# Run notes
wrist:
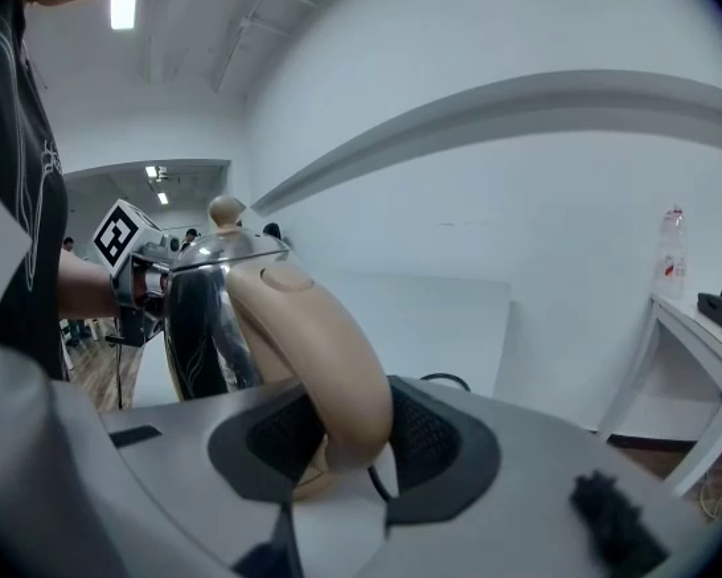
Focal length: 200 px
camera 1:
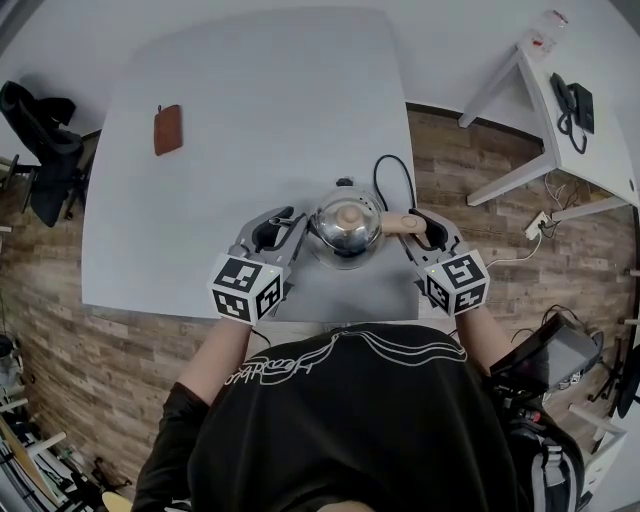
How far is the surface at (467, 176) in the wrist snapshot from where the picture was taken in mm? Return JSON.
{"answer_mm": 692}
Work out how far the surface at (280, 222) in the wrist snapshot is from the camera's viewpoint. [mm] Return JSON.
{"answer_mm": 1898}
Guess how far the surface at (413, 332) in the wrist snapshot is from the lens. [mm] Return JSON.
{"answer_mm": 416}
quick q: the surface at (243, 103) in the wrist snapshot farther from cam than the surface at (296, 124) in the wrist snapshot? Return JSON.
{"answer": true}
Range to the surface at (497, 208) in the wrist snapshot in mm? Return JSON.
{"answer_mm": 649}
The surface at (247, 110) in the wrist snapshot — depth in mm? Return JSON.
{"answer_mm": 1805}
